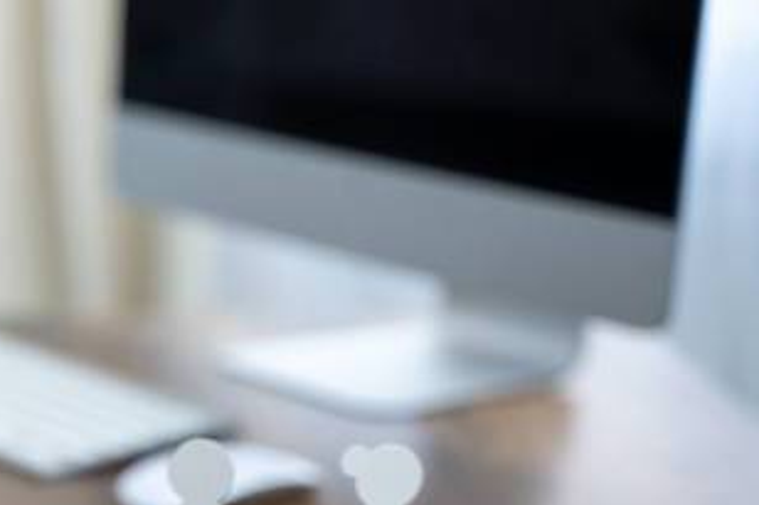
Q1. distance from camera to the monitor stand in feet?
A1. 5.5 ft

